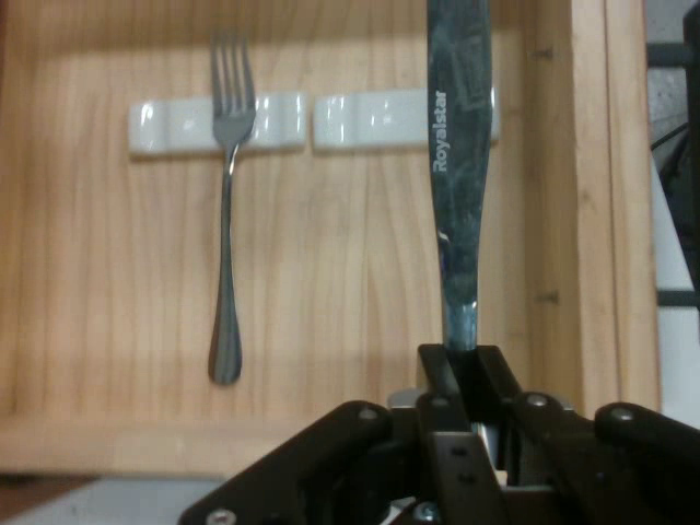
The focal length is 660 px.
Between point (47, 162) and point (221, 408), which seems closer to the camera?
point (221, 408)

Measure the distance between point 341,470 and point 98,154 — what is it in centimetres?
37.1

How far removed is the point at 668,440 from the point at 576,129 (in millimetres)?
227

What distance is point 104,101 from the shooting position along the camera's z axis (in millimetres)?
440

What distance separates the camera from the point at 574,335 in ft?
1.05

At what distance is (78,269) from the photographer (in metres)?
0.43

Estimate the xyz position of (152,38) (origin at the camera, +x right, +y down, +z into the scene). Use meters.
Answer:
(-0.131, -0.147, 0.440)

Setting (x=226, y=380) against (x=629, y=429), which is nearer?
(x=629, y=429)

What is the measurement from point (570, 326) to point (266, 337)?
0.18m

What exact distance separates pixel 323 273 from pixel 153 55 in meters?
0.18

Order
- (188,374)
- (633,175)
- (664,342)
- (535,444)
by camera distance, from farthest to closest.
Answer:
(188,374) → (664,342) → (633,175) → (535,444)

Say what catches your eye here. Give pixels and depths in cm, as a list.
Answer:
- open wooden drawer (570, 219): 32.9 cm
- fork (225, 339): 41.3 cm
- table knife (457, 164): 17.7 cm

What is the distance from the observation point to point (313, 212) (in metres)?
0.42

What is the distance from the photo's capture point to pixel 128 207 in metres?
0.43

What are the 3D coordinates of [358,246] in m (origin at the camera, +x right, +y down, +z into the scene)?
(0.005, -0.009, 0.410)

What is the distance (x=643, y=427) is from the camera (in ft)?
0.42

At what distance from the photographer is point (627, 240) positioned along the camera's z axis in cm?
31.1

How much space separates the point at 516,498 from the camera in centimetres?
10.7
